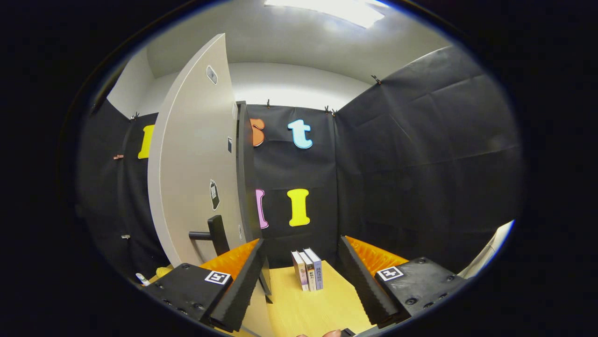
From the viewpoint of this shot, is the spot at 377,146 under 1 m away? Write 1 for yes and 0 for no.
1

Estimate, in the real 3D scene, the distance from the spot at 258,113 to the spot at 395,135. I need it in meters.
around 0.975 m

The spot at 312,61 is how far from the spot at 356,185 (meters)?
around 1.624 m

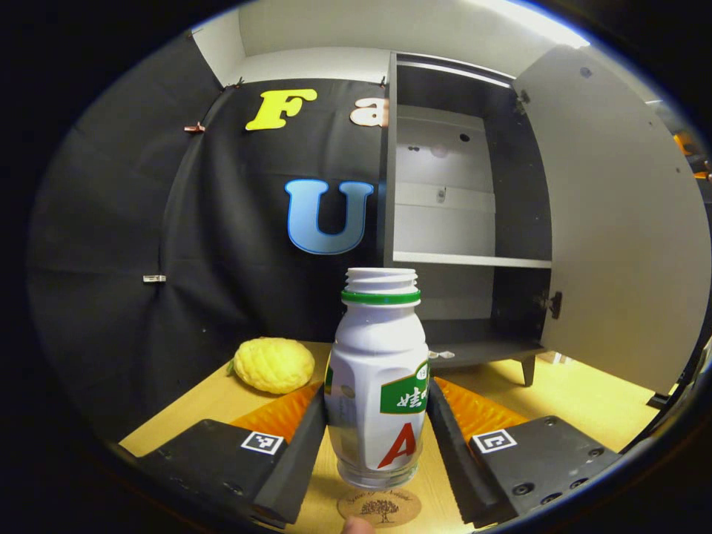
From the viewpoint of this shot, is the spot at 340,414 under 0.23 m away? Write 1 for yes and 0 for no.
1

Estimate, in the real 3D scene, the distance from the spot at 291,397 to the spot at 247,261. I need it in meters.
around 0.720 m

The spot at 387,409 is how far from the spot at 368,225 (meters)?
around 0.724 m

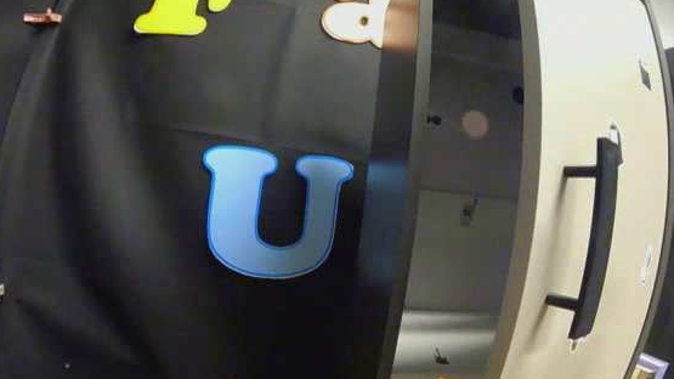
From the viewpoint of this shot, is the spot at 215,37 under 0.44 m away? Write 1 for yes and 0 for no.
0

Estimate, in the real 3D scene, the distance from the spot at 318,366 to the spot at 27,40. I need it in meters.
around 1.062 m

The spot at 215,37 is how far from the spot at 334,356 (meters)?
around 0.832 m

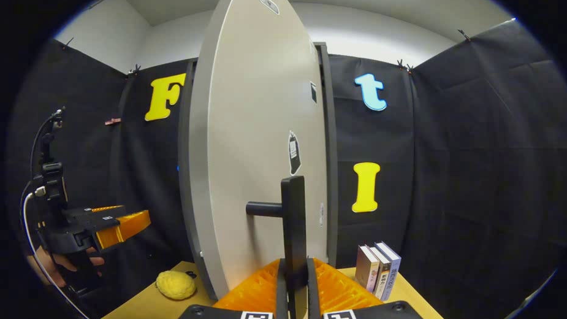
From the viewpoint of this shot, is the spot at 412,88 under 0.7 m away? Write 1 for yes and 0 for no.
0

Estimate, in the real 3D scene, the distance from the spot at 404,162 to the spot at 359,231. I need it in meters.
around 0.548 m

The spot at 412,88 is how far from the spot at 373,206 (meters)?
around 0.944 m

